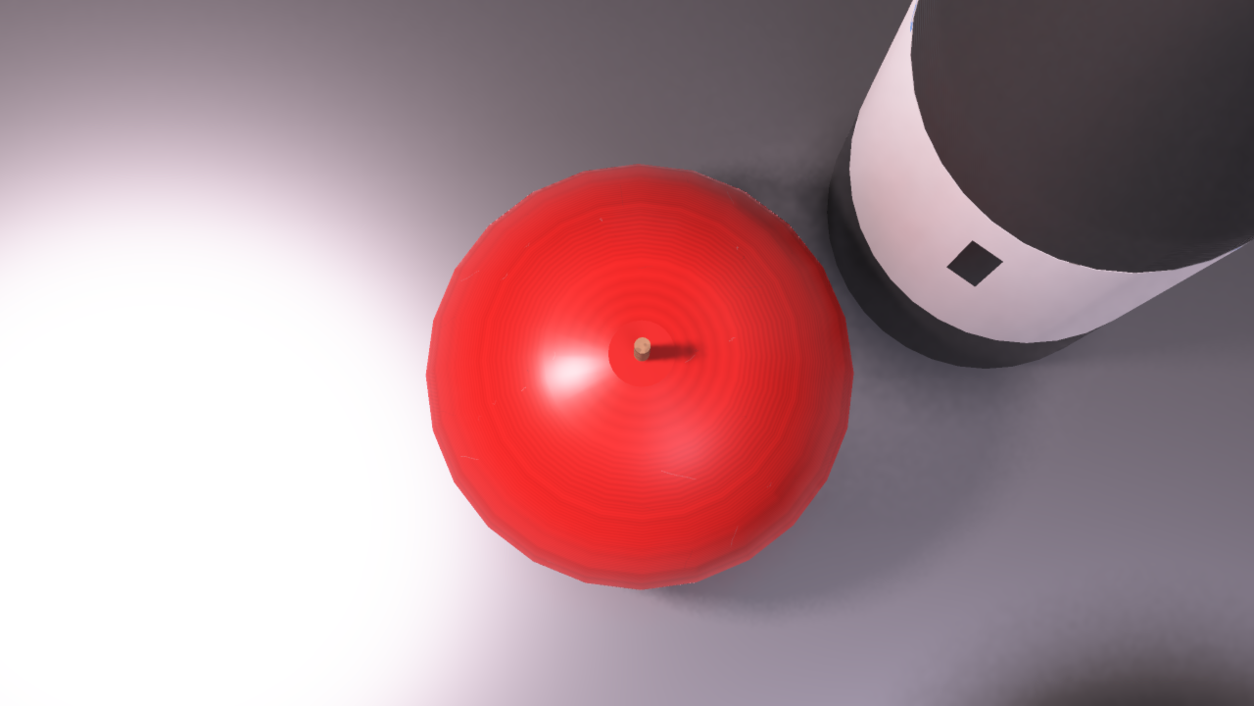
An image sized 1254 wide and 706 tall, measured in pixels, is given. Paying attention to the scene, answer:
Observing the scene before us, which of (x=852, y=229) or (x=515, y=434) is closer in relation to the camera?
(x=515, y=434)

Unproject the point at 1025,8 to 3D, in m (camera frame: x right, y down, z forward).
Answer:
(0.046, -0.040, 0.242)

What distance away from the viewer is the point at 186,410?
0.39 m

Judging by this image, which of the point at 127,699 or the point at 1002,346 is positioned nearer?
the point at 1002,346

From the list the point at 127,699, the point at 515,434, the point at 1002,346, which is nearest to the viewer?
the point at 515,434

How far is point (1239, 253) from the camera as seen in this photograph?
1.305 feet

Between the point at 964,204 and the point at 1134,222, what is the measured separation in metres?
0.04

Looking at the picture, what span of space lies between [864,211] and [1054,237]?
8.0cm

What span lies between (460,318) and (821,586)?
9.5cm

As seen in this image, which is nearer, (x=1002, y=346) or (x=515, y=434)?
(x=515, y=434)

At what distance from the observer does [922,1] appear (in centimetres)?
27.7

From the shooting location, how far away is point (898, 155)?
12.04 inches

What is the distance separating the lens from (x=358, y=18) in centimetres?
40.3

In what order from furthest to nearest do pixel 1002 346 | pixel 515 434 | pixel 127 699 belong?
pixel 127 699, pixel 1002 346, pixel 515 434

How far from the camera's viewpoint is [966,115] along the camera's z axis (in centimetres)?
25.9

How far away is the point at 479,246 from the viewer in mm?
349

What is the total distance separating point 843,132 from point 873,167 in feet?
0.24

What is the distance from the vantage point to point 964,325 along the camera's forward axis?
350 millimetres

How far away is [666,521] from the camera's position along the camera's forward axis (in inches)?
13.10

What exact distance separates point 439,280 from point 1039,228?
0.15 m

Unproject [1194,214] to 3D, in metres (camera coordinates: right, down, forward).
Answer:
(0.069, -0.017, 0.251)

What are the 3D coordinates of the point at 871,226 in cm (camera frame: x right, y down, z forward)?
(4.1, -2.1, 34.8)

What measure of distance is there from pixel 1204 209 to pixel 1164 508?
5.99 inches
